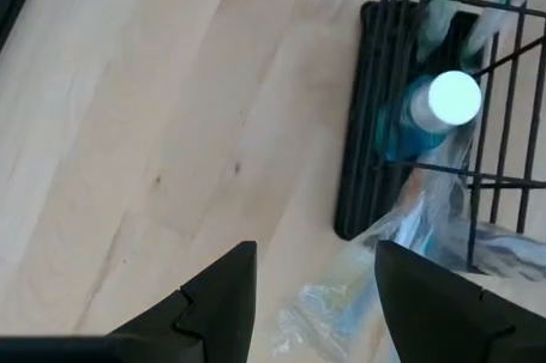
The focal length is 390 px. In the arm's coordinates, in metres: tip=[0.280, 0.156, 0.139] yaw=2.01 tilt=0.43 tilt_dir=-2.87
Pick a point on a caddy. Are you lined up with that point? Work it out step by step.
Caddy: at (371, 122)
Where the gripper would land: (278, 231)
Error right in the image ≈ 0.055 m
Error up in the image ≈ 0.066 m
Image right, in the arm's axes = (cos(yaw), sin(yaw)) = (cos(2.01), sin(2.01)) = (-0.425, 0.905)
Image up, in the arm's axes = (-sin(yaw), cos(yaw)) = (-0.905, -0.425)
Move = error right × image right + error up × image up = 0.055 × (-0.425, 0.905) + 0.066 × (-0.905, -0.425) = (-0.083, 0.022) m
Goal = tip + move = (0.280, 0.156) + (-0.083, 0.022) = (0.197, 0.178) m
Distance to move = √((-0.083)² + 0.022²) = 0.086 m
Lined up (within 0.02 m)? 0.086 ≥ 0.02, so no
